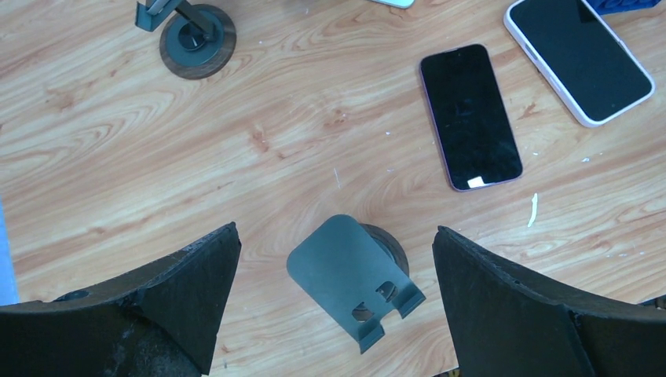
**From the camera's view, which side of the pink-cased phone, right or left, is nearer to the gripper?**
left

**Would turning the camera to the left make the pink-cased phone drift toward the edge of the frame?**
yes

